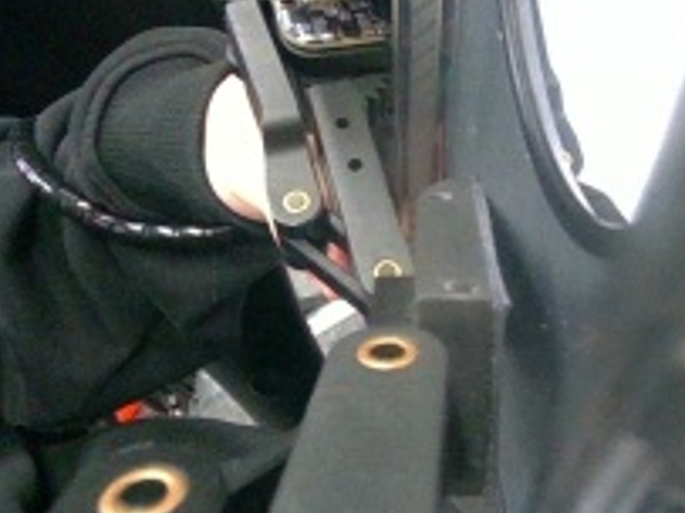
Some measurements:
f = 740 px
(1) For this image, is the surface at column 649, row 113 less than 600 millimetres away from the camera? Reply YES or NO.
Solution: YES
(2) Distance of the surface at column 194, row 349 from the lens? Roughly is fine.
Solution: around 360 millimetres
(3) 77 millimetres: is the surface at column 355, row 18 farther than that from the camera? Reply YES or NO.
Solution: YES
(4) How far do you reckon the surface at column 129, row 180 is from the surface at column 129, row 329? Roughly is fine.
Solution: around 91 millimetres
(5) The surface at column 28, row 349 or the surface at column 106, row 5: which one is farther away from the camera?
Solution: the surface at column 106, row 5
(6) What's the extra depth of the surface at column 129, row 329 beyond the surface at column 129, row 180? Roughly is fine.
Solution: around 67 millimetres
